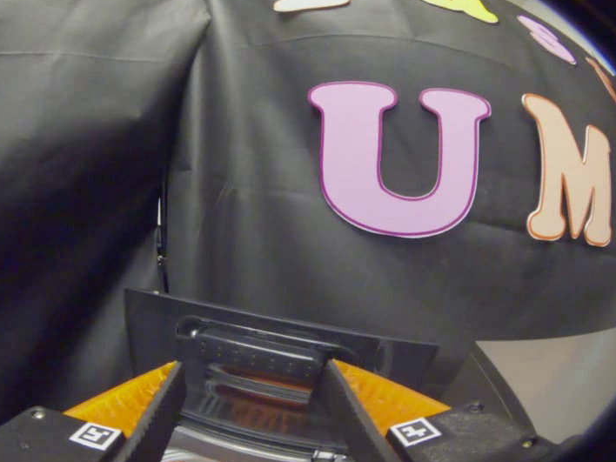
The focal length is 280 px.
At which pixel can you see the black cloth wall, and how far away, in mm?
(29, 185), 195 mm

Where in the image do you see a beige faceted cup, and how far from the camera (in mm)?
I don't see a beige faceted cup.

